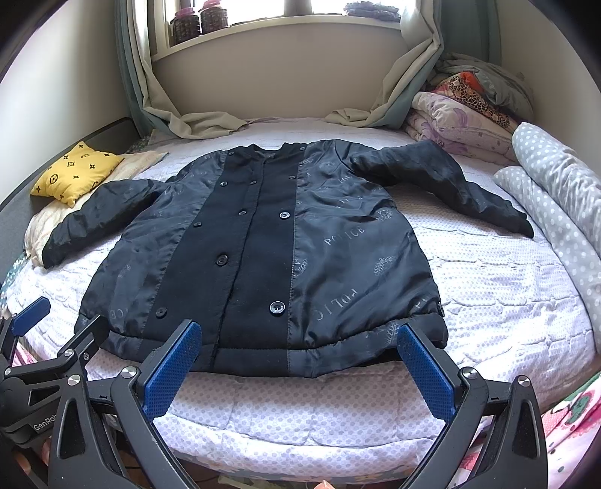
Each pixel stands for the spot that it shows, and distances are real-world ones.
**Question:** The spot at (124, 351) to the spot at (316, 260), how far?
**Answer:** approx. 25.1 centimeters

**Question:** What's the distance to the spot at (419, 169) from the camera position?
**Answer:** approx. 34.5 centimeters

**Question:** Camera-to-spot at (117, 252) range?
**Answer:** approx. 28.8 centimeters

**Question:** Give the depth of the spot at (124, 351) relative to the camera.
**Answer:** approx. 19.5 centimeters

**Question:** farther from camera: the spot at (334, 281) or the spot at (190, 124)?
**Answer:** the spot at (190, 124)

